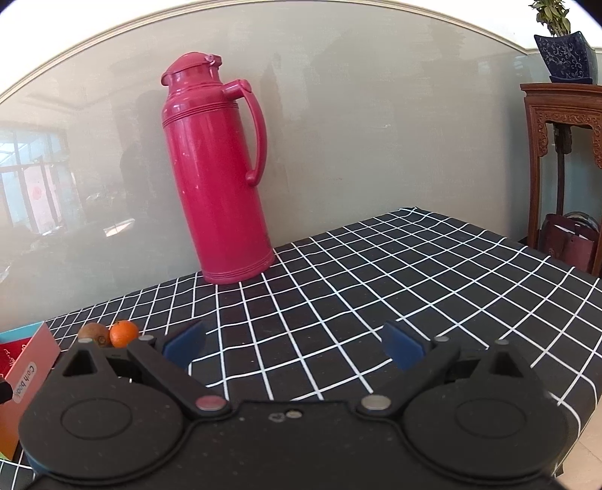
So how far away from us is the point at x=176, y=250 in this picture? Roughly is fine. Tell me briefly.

53 cm, roughly.

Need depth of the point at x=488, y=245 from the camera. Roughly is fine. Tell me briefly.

37 cm from the camera.

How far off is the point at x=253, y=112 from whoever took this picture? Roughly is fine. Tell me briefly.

37 cm or so.

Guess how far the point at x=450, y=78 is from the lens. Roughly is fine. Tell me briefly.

Roughly 57 cm from the viewpoint.

